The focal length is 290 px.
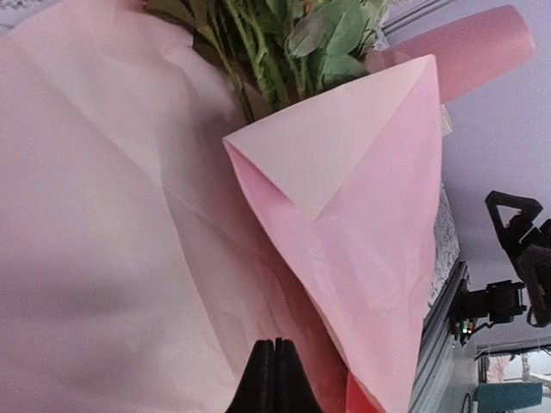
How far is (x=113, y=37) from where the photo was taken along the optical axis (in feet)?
0.46

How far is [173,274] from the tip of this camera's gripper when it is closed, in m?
0.07

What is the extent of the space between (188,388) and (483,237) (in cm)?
81.5

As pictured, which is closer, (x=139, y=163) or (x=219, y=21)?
(x=139, y=163)

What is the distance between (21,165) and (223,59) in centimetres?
13.3

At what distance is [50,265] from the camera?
0.10 meters

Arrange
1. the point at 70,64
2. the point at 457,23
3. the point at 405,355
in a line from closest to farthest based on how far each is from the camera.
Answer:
the point at 70,64 → the point at 405,355 → the point at 457,23

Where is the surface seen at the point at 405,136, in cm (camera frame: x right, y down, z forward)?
(9.2, -4.6, 18.7)

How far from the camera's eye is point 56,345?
0.09 meters

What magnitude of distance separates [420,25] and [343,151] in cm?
84.0

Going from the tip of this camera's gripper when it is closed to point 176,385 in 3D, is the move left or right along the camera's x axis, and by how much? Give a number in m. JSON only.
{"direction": "left", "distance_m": 0.048}

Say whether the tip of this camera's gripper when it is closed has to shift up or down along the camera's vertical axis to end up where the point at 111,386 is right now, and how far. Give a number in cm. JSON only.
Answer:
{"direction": "down", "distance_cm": 3.0}

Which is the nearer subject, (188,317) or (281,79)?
(188,317)

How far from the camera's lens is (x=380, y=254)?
0.18 metres

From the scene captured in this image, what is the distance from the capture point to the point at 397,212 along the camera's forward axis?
0.19m

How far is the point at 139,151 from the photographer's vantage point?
0.465 ft

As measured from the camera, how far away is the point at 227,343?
0.486ft

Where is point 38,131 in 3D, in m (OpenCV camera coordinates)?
(-0.110, -0.034, 0.104)

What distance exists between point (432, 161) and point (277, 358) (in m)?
0.19

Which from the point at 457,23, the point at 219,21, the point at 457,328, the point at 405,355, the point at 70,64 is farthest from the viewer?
the point at 457,328

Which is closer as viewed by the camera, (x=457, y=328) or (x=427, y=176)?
(x=427, y=176)

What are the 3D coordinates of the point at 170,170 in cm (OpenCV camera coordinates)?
(-5.6, -1.7, 15.3)

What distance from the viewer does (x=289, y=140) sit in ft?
0.48

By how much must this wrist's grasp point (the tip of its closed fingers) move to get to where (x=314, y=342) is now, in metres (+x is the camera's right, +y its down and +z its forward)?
(0.030, 0.050, 0.102)

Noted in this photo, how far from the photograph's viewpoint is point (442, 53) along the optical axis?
0.33 metres

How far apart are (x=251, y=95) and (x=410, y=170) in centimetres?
12.1

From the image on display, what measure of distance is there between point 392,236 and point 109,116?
18.7 cm
